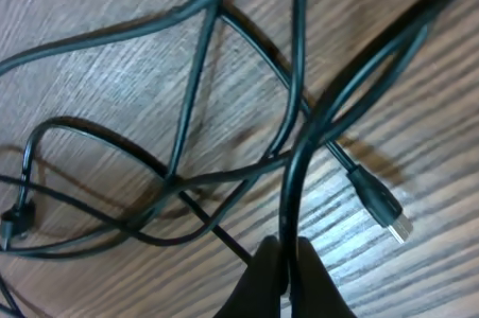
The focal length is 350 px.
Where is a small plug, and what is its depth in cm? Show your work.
Pixel: (18, 217)
Edge pixels: (7, 210), (25, 235)
Span in the image = sqrt((25 - 7)^2 + (235 - 210)^2) = 31 px
Physical span: about 1.7 cm
Distance from the camera = focal length * physical span / span in the image = 350 * 1.7 / 31 = 19.2 cm
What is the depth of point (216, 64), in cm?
11.4
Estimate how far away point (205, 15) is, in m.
0.11
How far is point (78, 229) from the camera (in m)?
0.18
